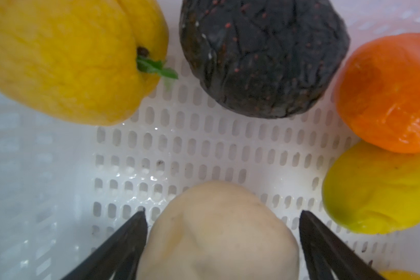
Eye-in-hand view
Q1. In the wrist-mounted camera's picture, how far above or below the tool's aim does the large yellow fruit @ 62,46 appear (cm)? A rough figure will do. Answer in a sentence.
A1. To line the gripper up with the large yellow fruit @ 62,46 in its own frame, it must move 8 cm up.

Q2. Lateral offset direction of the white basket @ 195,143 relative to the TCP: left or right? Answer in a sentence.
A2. The white basket @ 195,143 is positioned to the gripper's left.

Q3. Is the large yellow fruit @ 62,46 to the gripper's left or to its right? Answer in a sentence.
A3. For alignment with the large yellow fruit @ 62,46, the direction of travel is left.

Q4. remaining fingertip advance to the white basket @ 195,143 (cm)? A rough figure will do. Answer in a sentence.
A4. The axial distance from the jaws to the white basket @ 195,143 is 4 cm.

